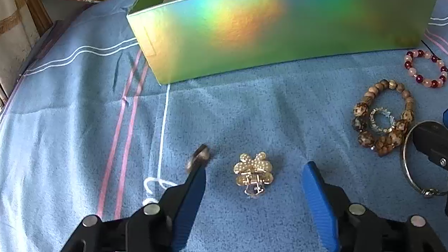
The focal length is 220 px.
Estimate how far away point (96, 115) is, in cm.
16.7
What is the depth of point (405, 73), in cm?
17.0
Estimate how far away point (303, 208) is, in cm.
11.5
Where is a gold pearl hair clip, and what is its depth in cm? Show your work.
Pixel: (254, 172)
Endpoints: (235, 178), (272, 169)
Size in pixels = √((272 - 235)² + (178 - 169)²) = 38 px
Real size ≈ 2.2 cm
Depth = focal length · real size / size in pixels = 220 · 2.2 / 38 = 12.7 cm
